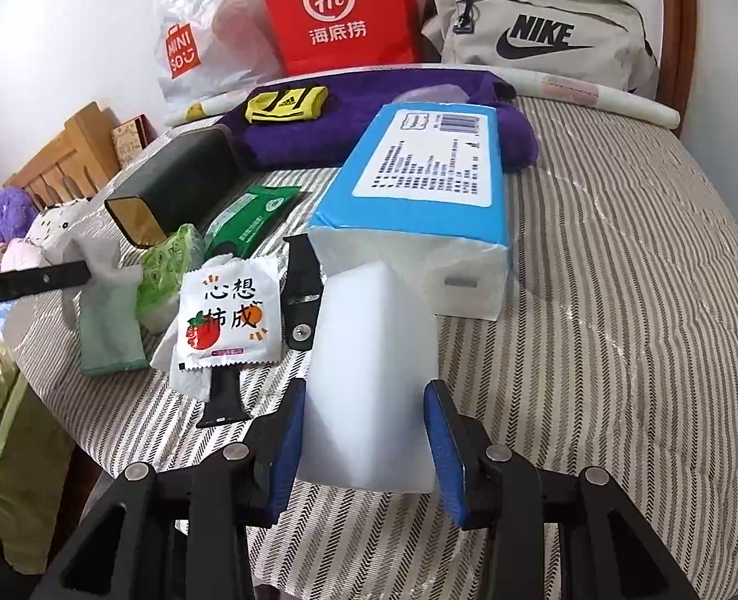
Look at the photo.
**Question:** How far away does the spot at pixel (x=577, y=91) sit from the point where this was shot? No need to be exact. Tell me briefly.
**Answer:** Maybe 13 inches.

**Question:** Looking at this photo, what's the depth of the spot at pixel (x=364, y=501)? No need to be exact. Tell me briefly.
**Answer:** Close to 5 inches.

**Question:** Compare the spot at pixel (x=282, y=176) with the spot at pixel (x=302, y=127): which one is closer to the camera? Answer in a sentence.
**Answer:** The closer one is the spot at pixel (x=282, y=176).

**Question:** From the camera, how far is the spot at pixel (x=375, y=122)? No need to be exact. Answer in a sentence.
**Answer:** The spot at pixel (x=375, y=122) sits about 8 inches away.

